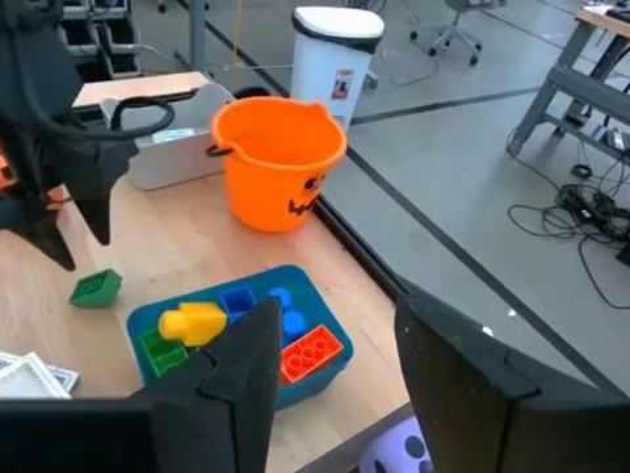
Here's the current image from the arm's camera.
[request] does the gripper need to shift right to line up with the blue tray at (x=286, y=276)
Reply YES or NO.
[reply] NO
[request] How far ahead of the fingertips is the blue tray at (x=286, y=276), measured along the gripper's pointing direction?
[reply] 13 inches
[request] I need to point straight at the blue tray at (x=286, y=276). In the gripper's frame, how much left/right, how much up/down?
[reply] 1 inch left / 6 inches down
